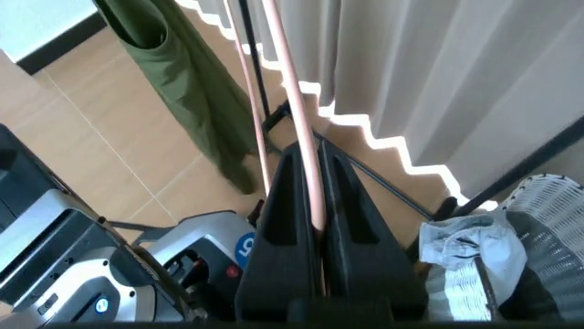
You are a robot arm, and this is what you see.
Looking at this photo, what's the depth of the point at (x=450, y=170)?
104.2 cm
Looking at this photo, what's the depth of the point at (x=469, y=267)?
52.8 cm
Looking at this photo, what's the depth of the point at (x=178, y=191)?
116.0 cm
Looking at this photo, what's the depth of the point at (x=26, y=202)?
43.5 cm
Looking at this photo, what's the depth of the point at (x=45, y=285)?
40.1 cm
